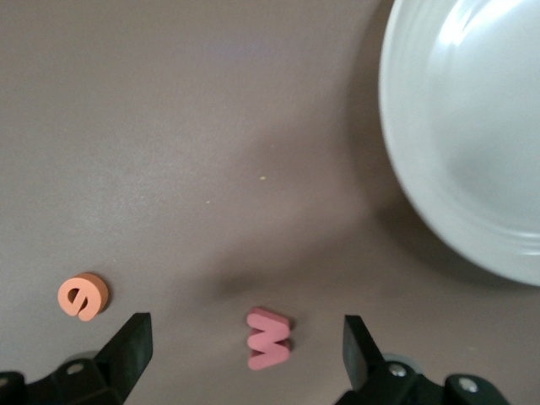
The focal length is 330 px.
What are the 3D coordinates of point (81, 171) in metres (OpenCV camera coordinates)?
(-0.108, -0.018, 0.184)

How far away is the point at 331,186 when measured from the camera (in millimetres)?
179

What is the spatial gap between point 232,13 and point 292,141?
0.07 metres

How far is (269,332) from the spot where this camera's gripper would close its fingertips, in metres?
0.03

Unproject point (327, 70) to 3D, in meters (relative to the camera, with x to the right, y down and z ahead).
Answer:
(0.029, -0.070, 0.170)

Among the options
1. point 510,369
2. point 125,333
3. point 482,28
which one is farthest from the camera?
point 510,369

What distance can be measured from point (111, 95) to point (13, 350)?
0.559 feet

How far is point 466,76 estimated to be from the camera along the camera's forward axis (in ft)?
0.53

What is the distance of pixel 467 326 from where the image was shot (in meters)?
0.19

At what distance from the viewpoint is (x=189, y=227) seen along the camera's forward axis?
18.6 cm

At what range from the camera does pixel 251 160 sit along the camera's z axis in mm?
179

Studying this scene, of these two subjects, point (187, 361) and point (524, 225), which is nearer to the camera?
point (524, 225)

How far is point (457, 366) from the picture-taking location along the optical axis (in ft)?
0.63

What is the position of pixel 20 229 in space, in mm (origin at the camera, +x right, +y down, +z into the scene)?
(-149, 15, 191)

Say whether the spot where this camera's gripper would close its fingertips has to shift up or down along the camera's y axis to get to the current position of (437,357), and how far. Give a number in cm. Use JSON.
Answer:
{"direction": "down", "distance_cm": 3.2}

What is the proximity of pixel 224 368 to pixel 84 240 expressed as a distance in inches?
4.45

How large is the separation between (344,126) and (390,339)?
0.13m

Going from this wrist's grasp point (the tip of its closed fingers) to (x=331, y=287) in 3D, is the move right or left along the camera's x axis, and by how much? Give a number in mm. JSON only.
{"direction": "right", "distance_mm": 45}

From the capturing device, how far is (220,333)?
0.20m

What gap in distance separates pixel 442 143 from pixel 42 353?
0.868 ft

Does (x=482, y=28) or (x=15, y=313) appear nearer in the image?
(x=482, y=28)

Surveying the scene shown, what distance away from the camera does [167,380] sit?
202mm

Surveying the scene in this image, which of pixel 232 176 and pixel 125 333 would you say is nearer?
pixel 125 333

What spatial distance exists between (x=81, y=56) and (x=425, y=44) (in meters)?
0.18

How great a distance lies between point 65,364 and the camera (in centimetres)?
20.2

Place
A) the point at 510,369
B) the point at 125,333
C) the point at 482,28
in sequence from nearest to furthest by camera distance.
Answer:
the point at 125,333 < the point at 482,28 < the point at 510,369

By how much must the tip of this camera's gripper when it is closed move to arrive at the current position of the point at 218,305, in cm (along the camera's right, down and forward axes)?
(-2.1, 0.0, 2.9)
